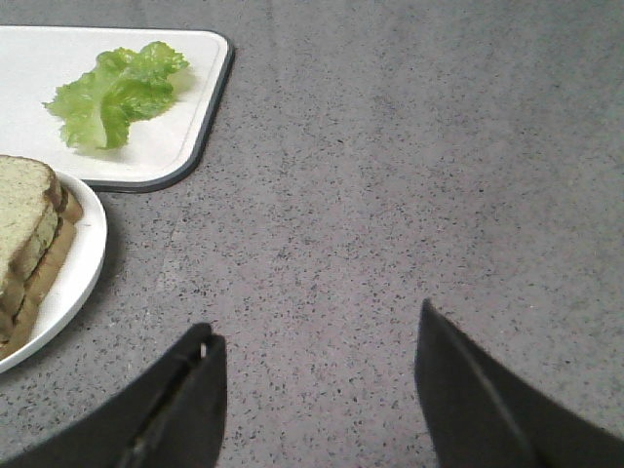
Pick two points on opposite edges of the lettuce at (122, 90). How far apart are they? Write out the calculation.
Real span ~ 13.3 cm
Edges: (63, 138), (173, 51)
Span in the image = sqrt((173 - 63)**2 + (138 - 51)**2) = 140 px
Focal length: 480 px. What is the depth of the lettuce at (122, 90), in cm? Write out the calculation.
Depth = focal length * real span / span in the image = 480 * 13.3 / 140 = 45.6 cm
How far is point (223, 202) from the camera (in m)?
0.380
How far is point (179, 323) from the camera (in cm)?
31.2
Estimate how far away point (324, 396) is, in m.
0.280
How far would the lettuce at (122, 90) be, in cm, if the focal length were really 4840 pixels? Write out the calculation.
Depth = focal length * real span / span in the image = 4840 * 13.3 / 140 = 459.8 cm
